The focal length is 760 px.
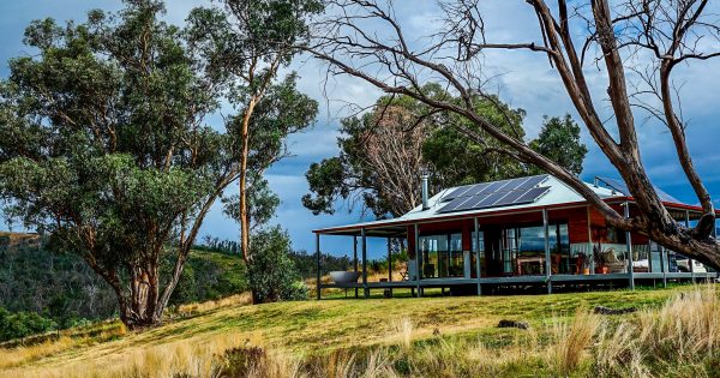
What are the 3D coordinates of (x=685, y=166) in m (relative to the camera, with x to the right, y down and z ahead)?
(3.74, -0.26, 8.67)

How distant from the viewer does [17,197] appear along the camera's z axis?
26.5 metres

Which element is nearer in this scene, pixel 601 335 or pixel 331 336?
pixel 601 335

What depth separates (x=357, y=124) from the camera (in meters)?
42.2

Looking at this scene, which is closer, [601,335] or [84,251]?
[601,335]

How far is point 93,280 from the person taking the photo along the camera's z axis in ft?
169

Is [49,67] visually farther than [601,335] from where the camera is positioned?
Yes

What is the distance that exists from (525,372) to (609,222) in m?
2.18

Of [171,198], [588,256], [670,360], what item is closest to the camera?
[670,360]

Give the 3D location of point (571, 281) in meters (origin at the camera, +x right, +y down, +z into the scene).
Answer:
(6.13, 2.68, 21.89)

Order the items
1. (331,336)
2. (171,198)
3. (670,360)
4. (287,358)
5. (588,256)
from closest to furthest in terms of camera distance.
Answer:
(670,360), (287,358), (331,336), (588,256), (171,198)

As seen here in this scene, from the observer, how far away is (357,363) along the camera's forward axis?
33.4 feet

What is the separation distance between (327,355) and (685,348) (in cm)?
473

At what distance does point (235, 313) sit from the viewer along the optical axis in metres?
24.3

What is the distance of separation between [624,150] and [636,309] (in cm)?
539

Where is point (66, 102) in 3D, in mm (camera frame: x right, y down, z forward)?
(-11418, -3362, 29422)

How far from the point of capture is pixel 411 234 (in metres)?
26.2

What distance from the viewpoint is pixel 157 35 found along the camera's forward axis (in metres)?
30.8

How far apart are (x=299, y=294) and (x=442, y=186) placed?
13784 millimetres

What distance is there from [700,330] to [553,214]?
1385cm

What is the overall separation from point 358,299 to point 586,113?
54.1 ft

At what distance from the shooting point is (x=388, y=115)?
35.4m

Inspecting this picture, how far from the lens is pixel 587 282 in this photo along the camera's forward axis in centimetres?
2211
